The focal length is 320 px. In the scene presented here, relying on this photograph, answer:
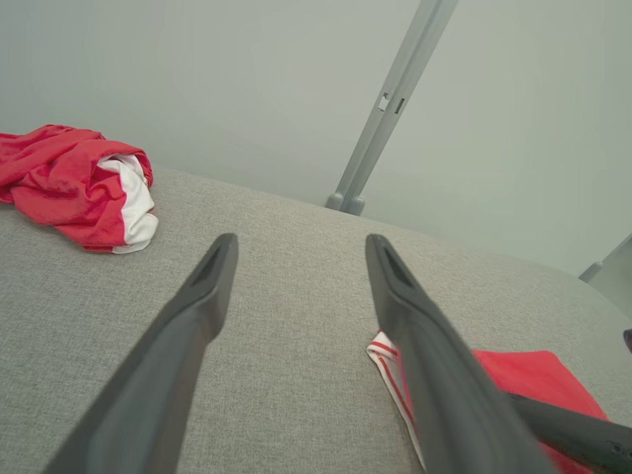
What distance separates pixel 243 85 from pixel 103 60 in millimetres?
249

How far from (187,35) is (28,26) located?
0.830ft

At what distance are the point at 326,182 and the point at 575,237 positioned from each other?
82.4 centimetres

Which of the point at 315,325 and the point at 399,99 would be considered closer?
the point at 315,325

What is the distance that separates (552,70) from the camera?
0.669m

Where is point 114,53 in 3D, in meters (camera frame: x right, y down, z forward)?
(-0.349, -0.319, 0.513)

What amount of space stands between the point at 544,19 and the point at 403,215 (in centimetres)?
48.9

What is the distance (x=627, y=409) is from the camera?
36.3 cm

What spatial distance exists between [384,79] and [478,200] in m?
0.428

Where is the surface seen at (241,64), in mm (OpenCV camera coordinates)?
(-136, -320, 572)

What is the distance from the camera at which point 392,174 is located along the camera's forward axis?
784 mm

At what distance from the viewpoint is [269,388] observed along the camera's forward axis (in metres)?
0.224

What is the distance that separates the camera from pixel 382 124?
69.6cm

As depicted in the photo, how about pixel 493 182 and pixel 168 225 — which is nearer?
pixel 168 225

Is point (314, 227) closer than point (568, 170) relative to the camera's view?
Yes

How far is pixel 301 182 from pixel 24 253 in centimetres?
58.5

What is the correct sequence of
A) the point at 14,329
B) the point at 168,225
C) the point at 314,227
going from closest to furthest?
the point at 14,329, the point at 168,225, the point at 314,227

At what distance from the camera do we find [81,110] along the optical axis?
56.1 cm

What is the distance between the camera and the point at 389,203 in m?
0.838

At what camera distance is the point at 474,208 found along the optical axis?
88.8cm

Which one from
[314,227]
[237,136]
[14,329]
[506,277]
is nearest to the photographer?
[14,329]

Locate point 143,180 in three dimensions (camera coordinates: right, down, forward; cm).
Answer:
(-17.6, -5.8, 31.5)

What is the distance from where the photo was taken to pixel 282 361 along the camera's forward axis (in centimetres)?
24.3
